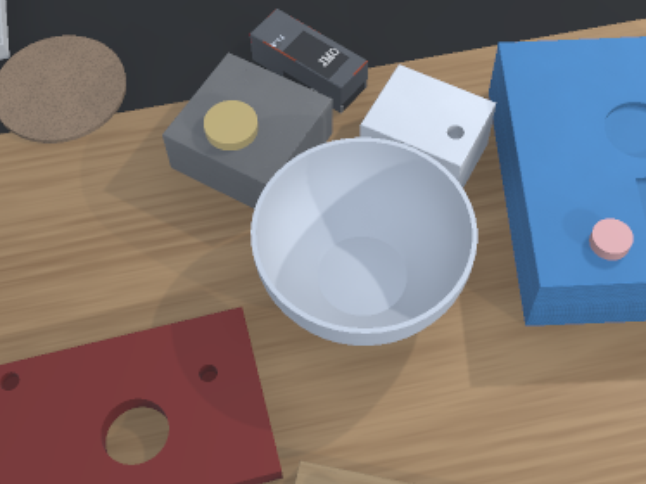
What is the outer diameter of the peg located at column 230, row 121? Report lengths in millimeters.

36

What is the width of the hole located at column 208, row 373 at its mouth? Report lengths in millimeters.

11

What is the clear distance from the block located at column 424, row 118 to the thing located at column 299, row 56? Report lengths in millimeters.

27

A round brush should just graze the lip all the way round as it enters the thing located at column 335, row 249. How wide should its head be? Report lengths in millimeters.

129

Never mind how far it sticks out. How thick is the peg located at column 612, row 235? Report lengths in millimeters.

24

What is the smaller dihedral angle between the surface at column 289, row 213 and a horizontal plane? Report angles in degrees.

59

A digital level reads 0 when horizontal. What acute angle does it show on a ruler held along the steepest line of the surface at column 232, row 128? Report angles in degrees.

0

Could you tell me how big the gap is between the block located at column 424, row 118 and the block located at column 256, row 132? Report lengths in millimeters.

29

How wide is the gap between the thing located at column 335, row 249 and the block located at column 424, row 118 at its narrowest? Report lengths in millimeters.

12

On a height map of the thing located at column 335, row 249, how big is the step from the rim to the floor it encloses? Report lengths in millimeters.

58

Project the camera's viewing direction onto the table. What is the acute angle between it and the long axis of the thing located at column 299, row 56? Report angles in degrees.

50

